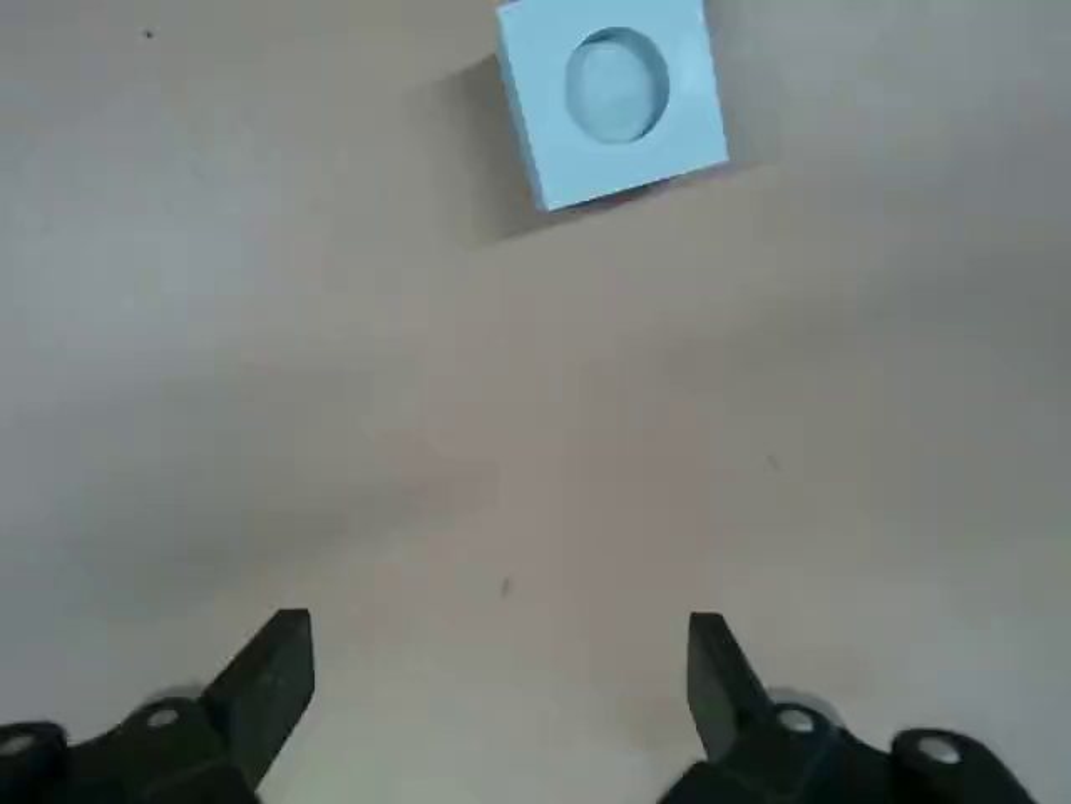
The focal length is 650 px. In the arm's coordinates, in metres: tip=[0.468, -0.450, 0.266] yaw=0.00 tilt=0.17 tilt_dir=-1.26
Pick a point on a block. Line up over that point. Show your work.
Block: pixel (611, 84)
Going straight down, the gripper lands at: (510, 369)
Gap right in the image ≈ 0.052 m
Gap up in the image ≈ 0.154 m
Image right, in the arm's axes = (cos(yaw), sin(yaw)) = (cos(0.00), sin(0.00)) = (1.000, 0.000)
Image up, in the arm's axes = (-sin(yaw), cos(yaw)) = (0.000, 1.000)
Move = gap right × image right + gap up × image up = 0.052 × (1.000, 0.000) + 0.154 × (0.000, 1.000) = (0.052, 0.154) m
Goal = tip + move = (0.468, -0.450) + (0.052, 0.154) = (0.520, -0.296) m
Distance to move = √(0.052² + 0.154²) = 0.163 m
Lined up already (within 0.02 m)? 0.163 ≥ 0.02, so no
